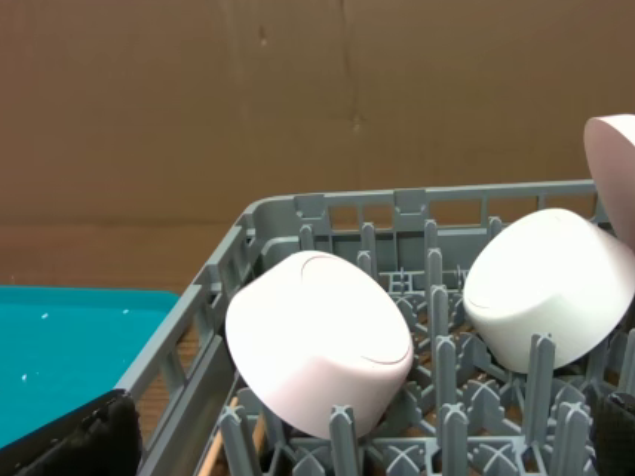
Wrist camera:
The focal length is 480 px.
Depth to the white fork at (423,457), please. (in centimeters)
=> can't see any white fork
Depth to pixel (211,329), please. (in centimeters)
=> 33.8
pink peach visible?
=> no
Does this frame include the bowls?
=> yes
